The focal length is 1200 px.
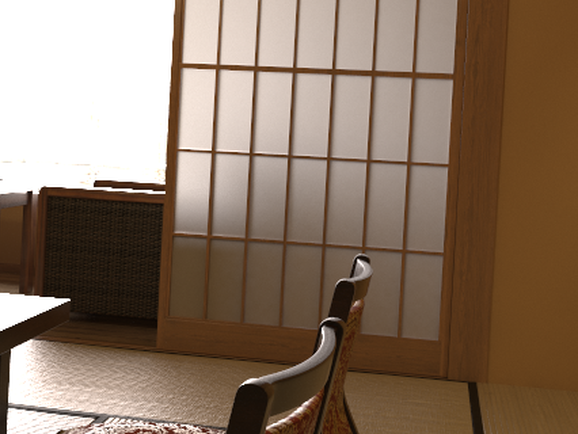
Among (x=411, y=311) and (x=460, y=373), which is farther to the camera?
(x=411, y=311)

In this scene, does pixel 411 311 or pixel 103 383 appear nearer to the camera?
pixel 103 383

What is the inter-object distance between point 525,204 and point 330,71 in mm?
772

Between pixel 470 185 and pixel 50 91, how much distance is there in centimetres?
878

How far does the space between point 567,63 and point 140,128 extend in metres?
8.48

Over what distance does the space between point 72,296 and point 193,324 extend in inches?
25.1

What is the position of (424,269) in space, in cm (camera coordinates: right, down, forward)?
(77, 30, 716)

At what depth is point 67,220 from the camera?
4.59 m

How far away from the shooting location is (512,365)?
4073 millimetres

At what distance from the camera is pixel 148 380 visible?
3730 mm

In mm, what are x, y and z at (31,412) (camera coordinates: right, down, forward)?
(-690, 527, 3211)

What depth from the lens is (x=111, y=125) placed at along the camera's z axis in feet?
39.8

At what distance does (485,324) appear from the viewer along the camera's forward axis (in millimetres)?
4065

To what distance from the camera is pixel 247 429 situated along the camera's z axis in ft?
3.96

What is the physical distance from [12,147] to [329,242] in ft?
19.4

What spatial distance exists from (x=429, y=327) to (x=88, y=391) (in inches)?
143

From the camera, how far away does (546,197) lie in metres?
4.02

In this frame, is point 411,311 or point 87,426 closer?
point 87,426

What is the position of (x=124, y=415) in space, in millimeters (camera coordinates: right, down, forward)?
(-447, 537, 3262)

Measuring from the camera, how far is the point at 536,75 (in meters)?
4.00

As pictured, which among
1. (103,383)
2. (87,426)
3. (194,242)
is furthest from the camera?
(194,242)

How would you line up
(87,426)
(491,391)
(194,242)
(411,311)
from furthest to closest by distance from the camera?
(411,311), (194,242), (491,391), (87,426)

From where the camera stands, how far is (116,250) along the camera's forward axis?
15.0ft
